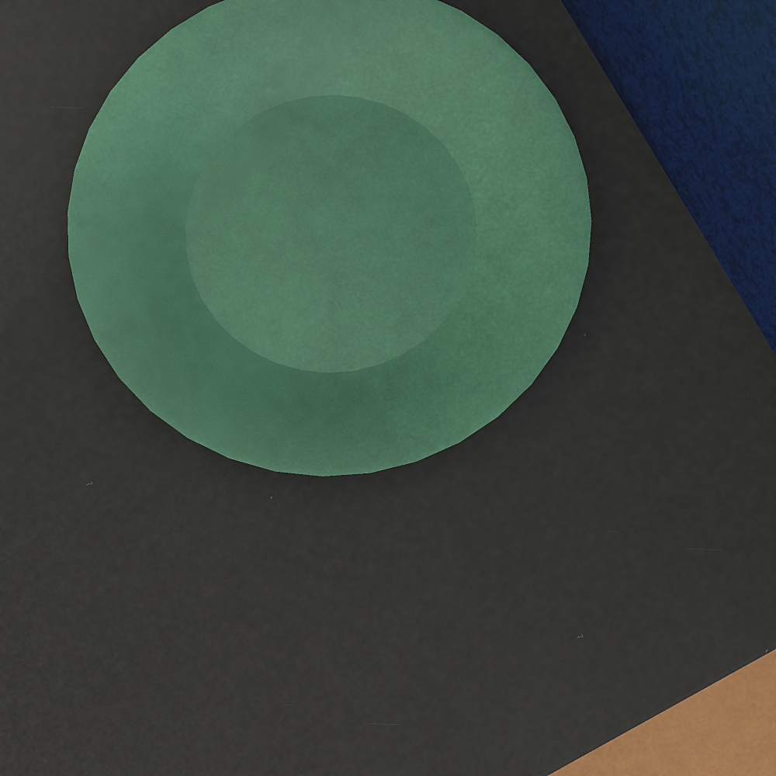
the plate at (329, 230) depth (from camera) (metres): 0.607
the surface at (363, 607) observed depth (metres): 0.575
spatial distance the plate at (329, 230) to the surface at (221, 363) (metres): 0.077
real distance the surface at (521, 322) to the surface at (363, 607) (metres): 0.139
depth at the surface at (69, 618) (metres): 0.574
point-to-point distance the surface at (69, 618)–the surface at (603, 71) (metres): 0.341
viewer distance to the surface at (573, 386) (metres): 0.596
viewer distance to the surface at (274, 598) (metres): 0.576
